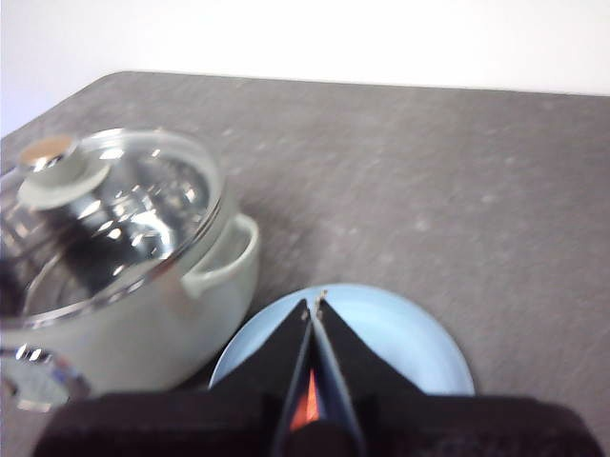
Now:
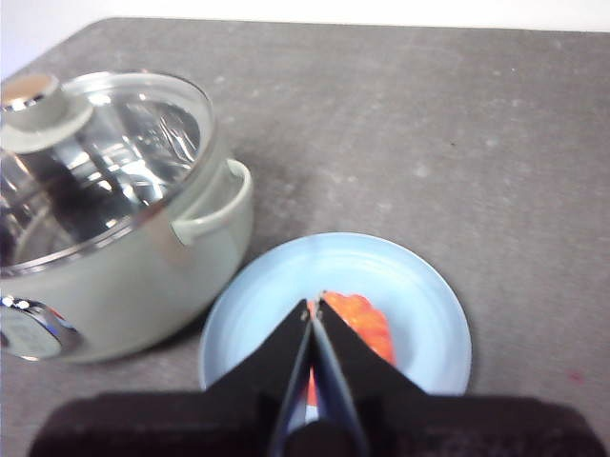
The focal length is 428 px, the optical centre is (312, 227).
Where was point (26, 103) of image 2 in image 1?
[48, 163]
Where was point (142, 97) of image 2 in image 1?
[156, 154]
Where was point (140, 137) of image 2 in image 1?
[152, 189]
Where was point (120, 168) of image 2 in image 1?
[130, 218]
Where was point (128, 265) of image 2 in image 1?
[138, 317]
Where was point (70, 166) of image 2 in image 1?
[82, 216]
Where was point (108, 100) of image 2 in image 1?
[122, 154]
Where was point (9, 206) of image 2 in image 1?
[20, 252]
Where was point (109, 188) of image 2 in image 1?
[118, 237]
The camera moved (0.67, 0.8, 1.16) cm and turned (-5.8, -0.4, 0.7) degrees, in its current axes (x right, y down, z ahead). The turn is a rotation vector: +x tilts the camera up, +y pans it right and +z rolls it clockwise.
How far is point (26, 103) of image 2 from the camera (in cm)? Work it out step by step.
Match in image 1: (48, 163)
Lens distortion: small
Without the rotation = (48, 163) rotated by (5.8, 0.4, -0.7) degrees = (46, 122)
Disparity in x = 46 - 26 = 20 px
Pixels from centre = 46 - 312 = -266 px
Depth = (focal length · move right - pixels from centre · move ahead) / disparity = (428 · 0.67 - (-266) · 1.16) / 20 = (286.76 - (-308.56)) / 20 = 595.32 / 20 = 29.8 cm
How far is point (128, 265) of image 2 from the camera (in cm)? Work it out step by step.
Match in image 1: (138, 317)
Lens distortion: small
Without the rotation = (138, 317) rotated by (5.8, 0.4, -0.7) degrees = (145, 274)
Disparity in x = 145 - 128 = 17 px
Pixels from centre = 145 - 312 = -167 px
Depth = (focal length · move right - pixels from centre · move ahead) / disparity = (428 · 0.67 - (-167) · 1.16) / 17 = (286.76 - (-193.72)) / 17 = 480.48 / 17 = 28.3 cm
